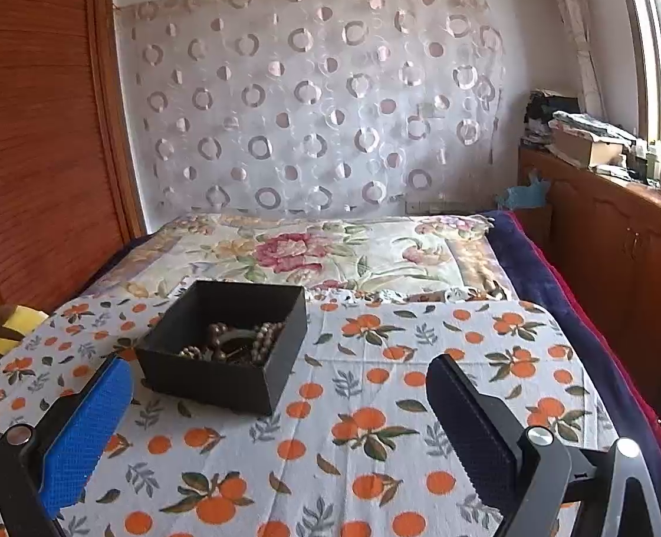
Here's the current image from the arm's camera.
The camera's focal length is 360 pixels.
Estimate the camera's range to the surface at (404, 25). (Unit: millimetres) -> About 1709 millimetres.
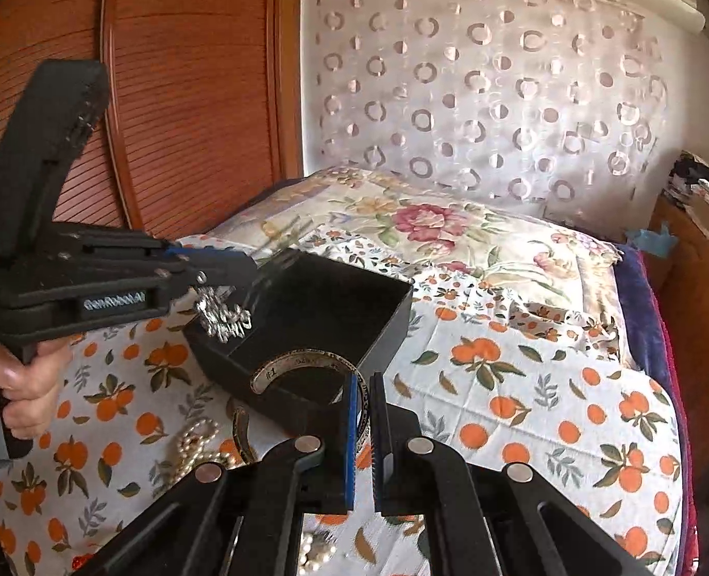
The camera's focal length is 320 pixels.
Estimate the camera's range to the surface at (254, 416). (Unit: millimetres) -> About 211 millimetres.
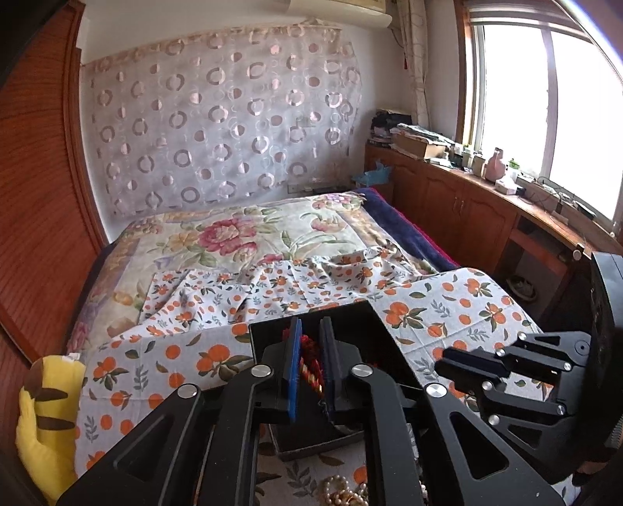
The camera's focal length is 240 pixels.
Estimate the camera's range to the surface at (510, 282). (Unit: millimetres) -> About 1144 millimetres.
